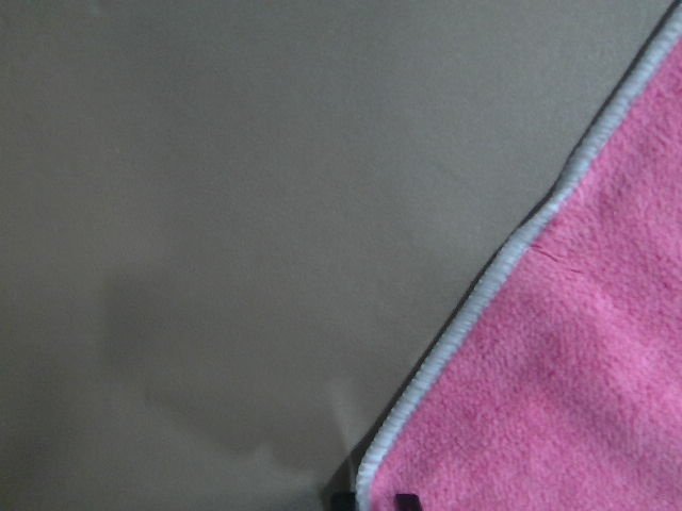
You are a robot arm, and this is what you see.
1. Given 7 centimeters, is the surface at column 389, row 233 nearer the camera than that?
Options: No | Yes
No
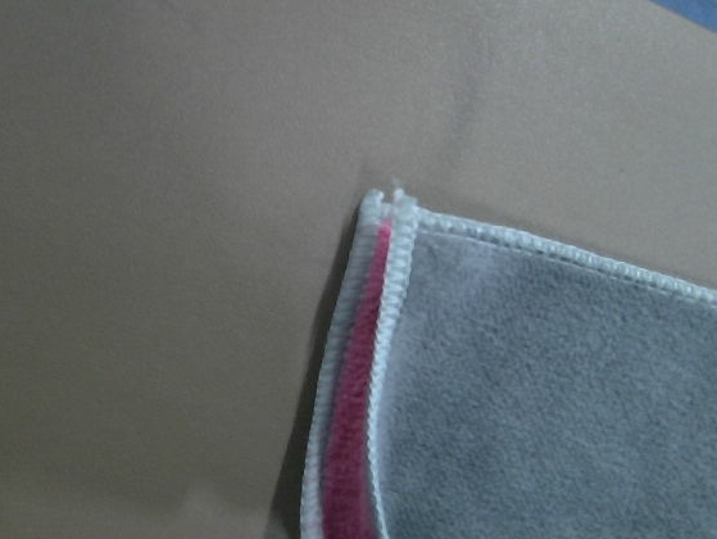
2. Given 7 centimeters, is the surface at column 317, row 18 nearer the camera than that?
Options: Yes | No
No
